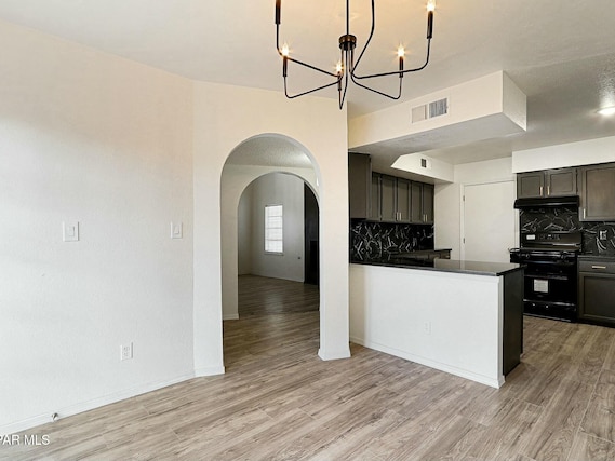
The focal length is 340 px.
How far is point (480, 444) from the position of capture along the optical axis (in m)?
2.02

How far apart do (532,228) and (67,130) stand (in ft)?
20.0

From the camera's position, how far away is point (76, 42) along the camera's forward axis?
2432 millimetres

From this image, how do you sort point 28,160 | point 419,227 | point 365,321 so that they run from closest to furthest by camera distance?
point 28,160
point 365,321
point 419,227

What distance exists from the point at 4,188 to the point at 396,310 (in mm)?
3304

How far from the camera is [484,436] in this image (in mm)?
2090

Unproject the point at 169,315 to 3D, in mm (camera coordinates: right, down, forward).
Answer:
(-1150, 713, 2876)

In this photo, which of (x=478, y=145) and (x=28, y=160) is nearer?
(x=28, y=160)

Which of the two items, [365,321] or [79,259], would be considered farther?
[365,321]

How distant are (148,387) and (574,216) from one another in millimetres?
5928

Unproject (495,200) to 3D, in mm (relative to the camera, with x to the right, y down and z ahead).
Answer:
(3294, -528, 5813)

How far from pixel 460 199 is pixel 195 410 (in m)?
5.55

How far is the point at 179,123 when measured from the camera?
2924 millimetres

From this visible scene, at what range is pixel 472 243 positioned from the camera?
20.0 ft

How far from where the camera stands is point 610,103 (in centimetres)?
326

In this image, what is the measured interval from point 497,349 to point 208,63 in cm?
328

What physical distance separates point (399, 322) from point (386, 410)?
46.3 inches

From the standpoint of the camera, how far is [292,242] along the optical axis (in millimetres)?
9052

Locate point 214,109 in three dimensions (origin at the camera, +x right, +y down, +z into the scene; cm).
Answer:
(-82, -107, 303)

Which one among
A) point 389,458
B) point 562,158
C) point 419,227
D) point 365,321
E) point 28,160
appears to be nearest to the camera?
point 389,458

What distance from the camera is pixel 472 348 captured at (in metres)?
2.90

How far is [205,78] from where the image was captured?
9.64 ft

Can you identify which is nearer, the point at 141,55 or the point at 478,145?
the point at 141,55
